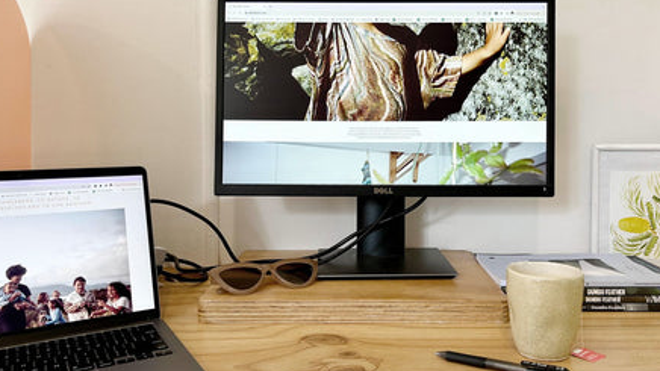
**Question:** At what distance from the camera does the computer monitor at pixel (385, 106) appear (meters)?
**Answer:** 0.993

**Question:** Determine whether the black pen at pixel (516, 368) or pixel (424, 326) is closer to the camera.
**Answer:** black pen at pixel (516, 368)

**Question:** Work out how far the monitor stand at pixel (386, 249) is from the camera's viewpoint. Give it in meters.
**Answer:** 1.054

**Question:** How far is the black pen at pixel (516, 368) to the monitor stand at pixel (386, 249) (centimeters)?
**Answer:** 34.2

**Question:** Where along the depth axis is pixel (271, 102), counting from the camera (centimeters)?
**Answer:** 99.5

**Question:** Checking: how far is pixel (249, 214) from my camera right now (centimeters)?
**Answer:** 113.9

